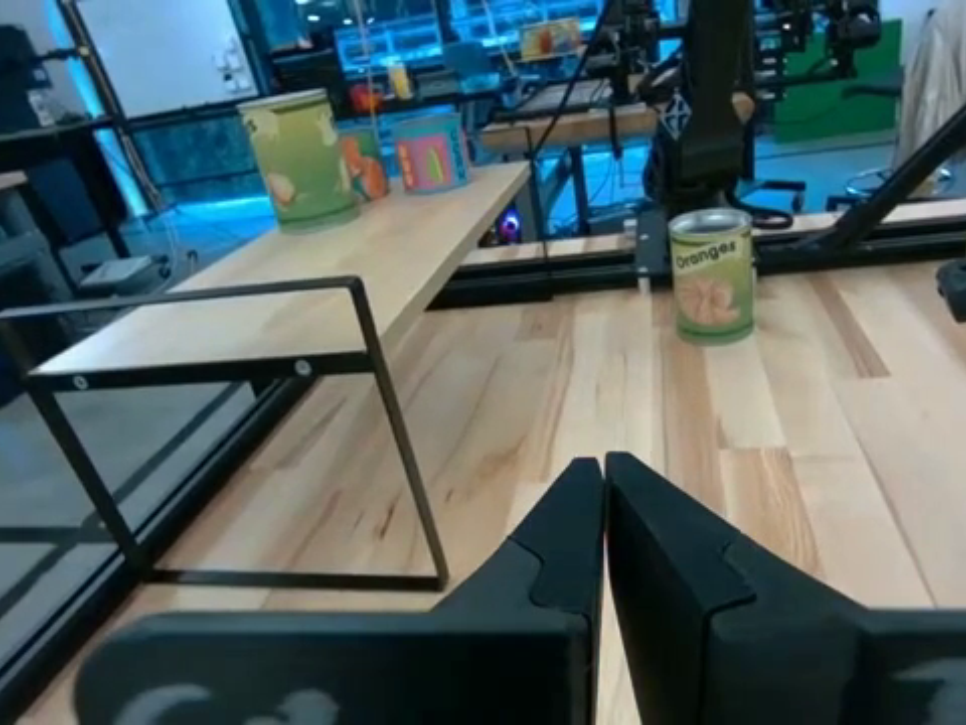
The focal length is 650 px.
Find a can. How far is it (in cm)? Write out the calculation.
Pixel: (713, 254)
Edges: (709, 210), (716, 342)
Size in pixels = √((716 - 709)² + (342 - 210)²) = 132 px
Physical size ≈ 11.1 cm
Depth = focal length · physical size / size in pixels = 650 · 11.1 / 132 = 54.7 cm
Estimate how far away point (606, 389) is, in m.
0.52
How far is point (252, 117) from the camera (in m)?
0.48
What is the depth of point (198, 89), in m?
3.71
